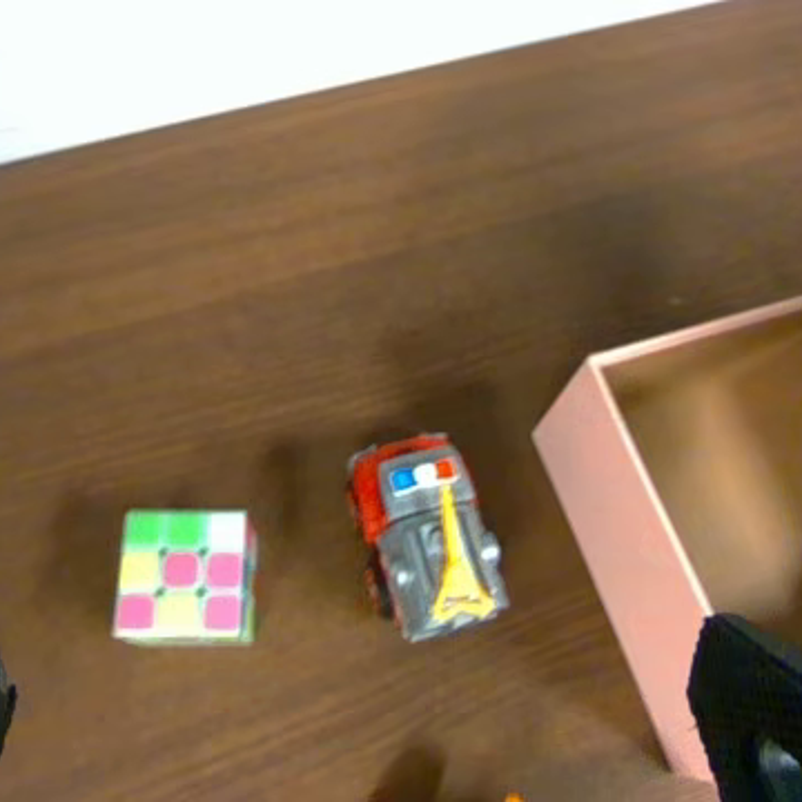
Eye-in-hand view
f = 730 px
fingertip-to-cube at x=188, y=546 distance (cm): 25
